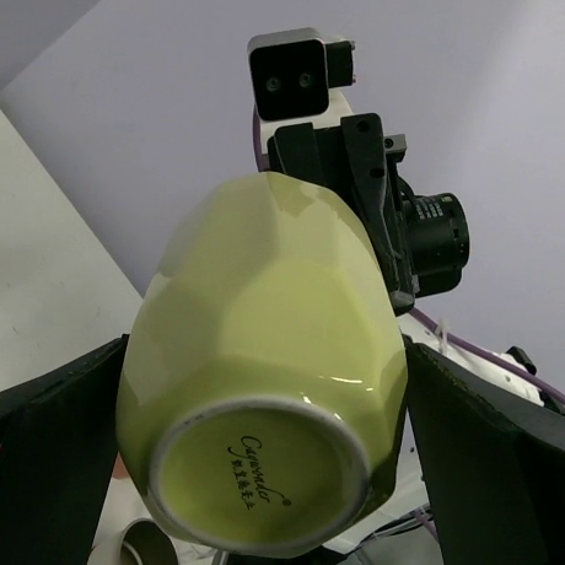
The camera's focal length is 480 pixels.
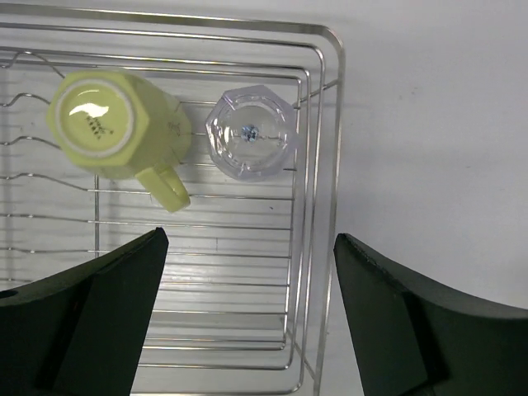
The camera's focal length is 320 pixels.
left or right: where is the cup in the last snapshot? left
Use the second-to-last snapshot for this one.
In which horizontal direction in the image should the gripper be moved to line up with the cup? left
